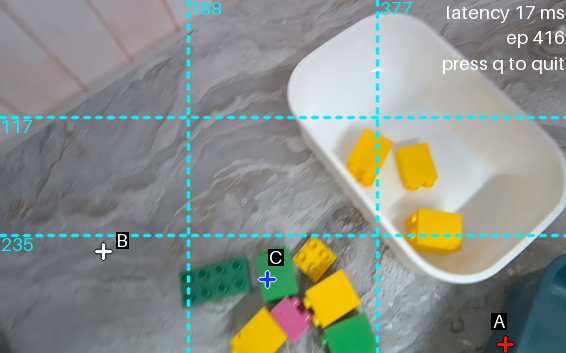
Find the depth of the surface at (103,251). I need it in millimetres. Depth: 316 mm.
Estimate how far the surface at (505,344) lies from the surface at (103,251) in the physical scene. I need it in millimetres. About 379 mm.
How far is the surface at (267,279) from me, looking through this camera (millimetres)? It's about 256 mm away.
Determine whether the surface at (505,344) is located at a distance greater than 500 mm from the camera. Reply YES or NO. NO.
